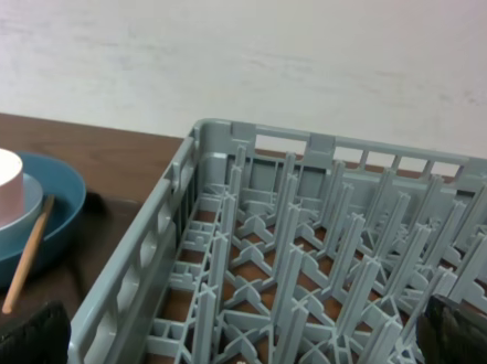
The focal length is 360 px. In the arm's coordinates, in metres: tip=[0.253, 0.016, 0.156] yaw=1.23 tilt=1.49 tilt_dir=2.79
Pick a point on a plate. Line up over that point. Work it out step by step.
Plate: pixel (54, 238)
Where the gripper would land: below the image
Offset right in the image ≈ -0.144 m
Offset up in the image ≈ 0.174 m
Image right, in the arm's axes = (cos(yaw), sin(yaw)) = (cos(1.23), sin(1.23)) = (0.334, 0.942)
Image up, in the arm's axes = (-sin(yaw), cos(yaw)) = (-0.942, 0.334)
Move = offset right · image right + offset up · image up = -0.144 · (0.334, 0.942) + 0.174 · (-0.942, 0.334) = (-0.212, -0.078) m
New position = tip + move = (0.253, 0.016) + (-0.212, -0.078) = (0.041, -0.062) m
Distance to move = √((-0.212)² + (-0.078)²) = 0.226 m
Lined up before the move (within 0.02 m)? 0.226 ≥ 0.02, so no
